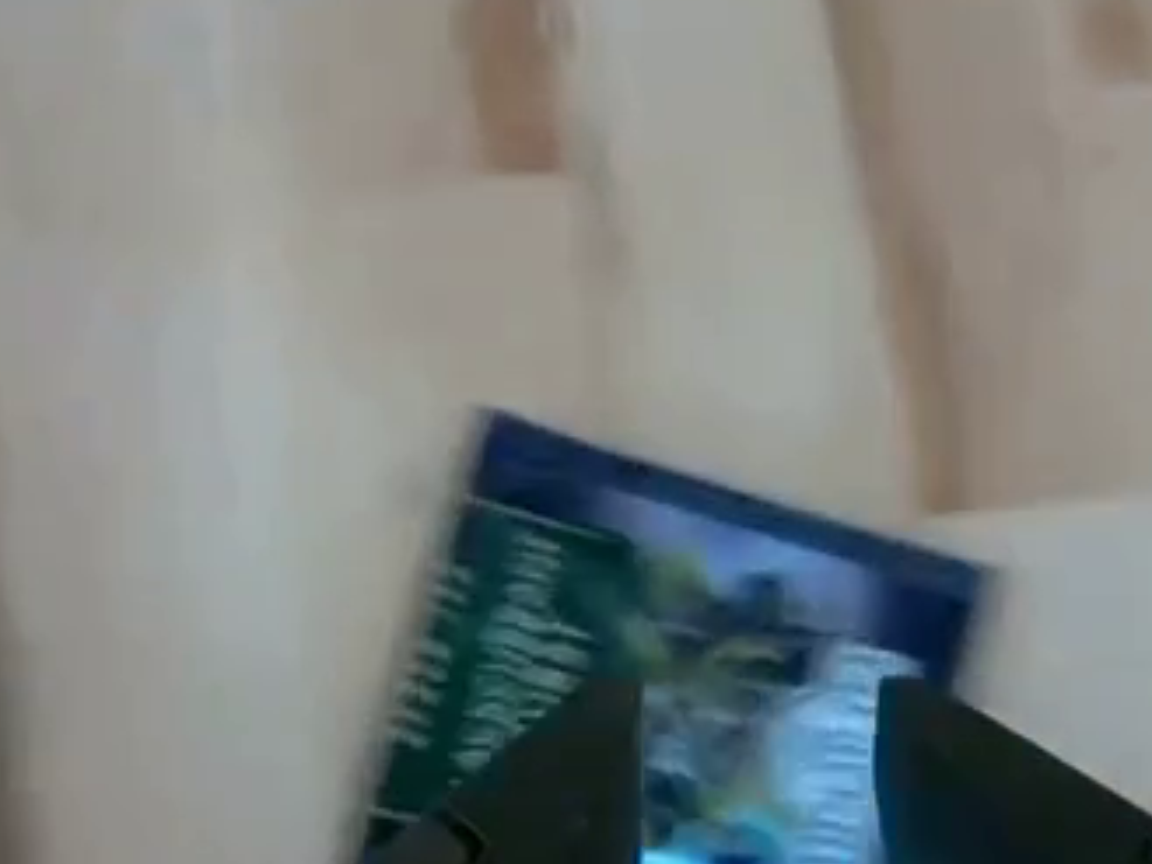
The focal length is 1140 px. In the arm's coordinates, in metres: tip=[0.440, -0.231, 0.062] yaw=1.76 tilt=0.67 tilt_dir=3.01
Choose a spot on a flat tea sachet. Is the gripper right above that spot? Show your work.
Flat tea sachet: at (674, 718)
Where the gripper would land: (685, 767)
Gap right in the picture ≈ -0.002 m
Gap up in the picture ≈ 0.006 m
Picture right, in the arm's axes = (cos(yaw), sin(yaw)) = (cos(1.76), sin(1.76)) = (-0.188, 0.982)
Picture up, in the arm's axes = (-sin(yaw), cos(yaw)) = (-0.982, -0.188)
Move = gap right × picture right + gap up × picture up = -0.002 × (-0.188, 0.982) + 0.006 × (-0.982, -0.188) = (-0.006, -0.003) m
Goal = tip + move = (0.440, -0.231) + (-0.006, -0.003) = (0.434, -0.234) m
Length of the move = √((-0.006)² + (-0.003)²) = 0.007 m
Lined up (within 0.02 m)? 0.007 < 0.02, so yes
